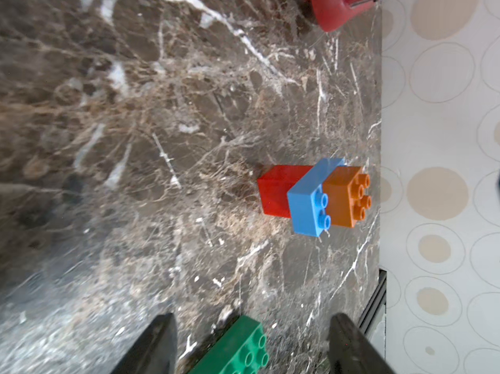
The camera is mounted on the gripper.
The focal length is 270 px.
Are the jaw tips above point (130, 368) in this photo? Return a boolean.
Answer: true
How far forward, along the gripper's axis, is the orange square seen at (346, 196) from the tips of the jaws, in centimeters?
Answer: 9.3 centimeters
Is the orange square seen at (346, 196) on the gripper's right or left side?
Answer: right
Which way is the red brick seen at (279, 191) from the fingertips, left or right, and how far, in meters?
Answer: 0.024 meters right
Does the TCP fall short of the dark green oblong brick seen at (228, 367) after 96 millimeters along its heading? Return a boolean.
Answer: false
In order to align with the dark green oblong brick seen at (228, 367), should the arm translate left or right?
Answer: left
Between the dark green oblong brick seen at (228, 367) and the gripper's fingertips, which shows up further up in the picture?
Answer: the gripper's fingertips
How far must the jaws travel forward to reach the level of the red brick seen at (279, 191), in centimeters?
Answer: 12.4 centimeters
